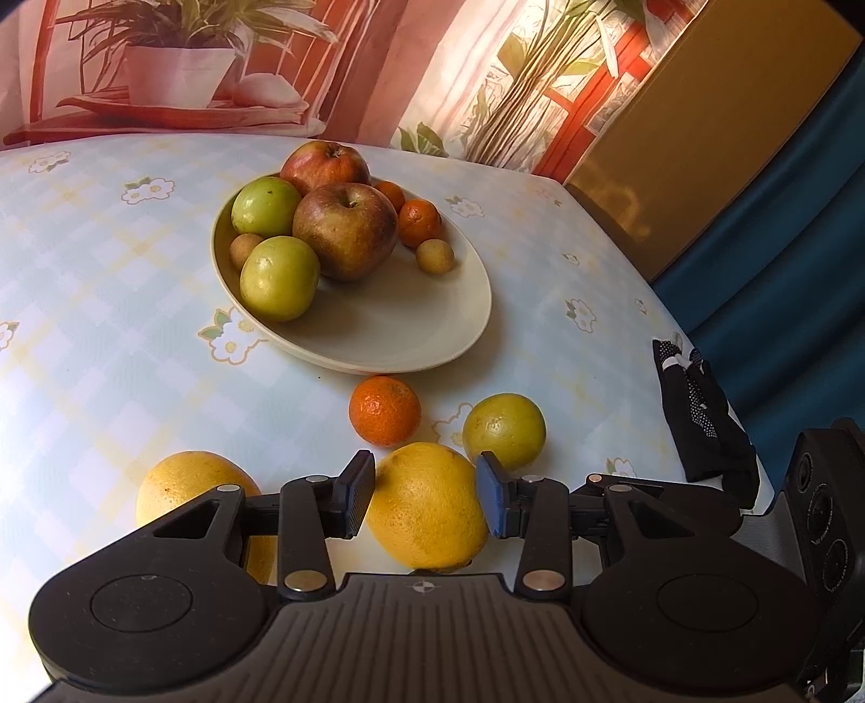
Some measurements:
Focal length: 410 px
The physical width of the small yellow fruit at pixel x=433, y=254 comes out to 0.029 metres.
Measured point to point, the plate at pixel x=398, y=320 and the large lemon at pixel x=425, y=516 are 0.149 metres apart.
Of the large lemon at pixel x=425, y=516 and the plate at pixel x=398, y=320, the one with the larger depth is the plate.
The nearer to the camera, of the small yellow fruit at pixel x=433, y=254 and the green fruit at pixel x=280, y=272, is the green fruit.
